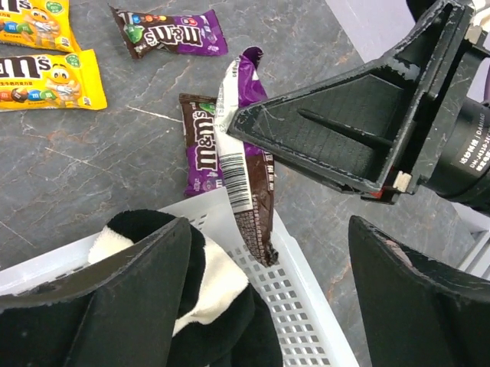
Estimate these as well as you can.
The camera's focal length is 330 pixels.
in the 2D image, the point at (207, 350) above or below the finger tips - Below.
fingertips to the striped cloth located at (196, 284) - 11.2 centimeters.
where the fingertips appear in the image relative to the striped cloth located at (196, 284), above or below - Above.
